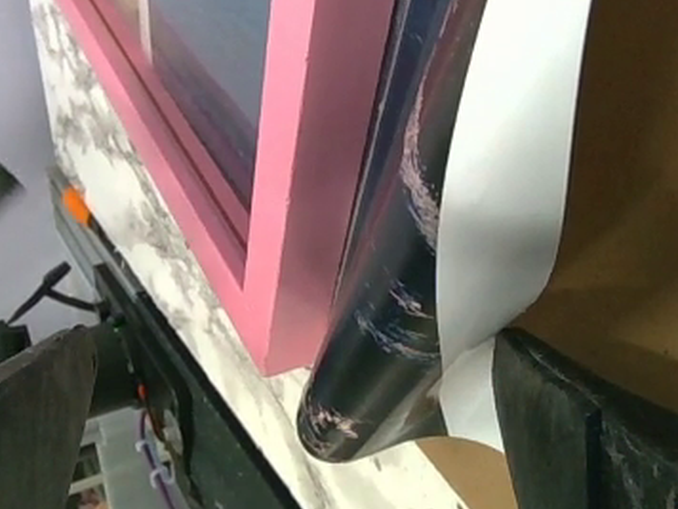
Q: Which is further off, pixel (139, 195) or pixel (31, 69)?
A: pixel (31, 69)
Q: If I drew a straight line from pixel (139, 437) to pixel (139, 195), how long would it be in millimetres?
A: roughly 245 mm
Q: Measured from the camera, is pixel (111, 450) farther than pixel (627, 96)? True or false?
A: true
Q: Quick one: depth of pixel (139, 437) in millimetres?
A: roughly 598 mm
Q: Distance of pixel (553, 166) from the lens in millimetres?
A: roughly 106 mm
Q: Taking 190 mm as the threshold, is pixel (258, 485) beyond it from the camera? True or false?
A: true
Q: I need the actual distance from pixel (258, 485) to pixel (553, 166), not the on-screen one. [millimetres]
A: roughly 308 mm
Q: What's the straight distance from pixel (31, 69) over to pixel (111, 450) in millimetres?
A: roughly 369 mm
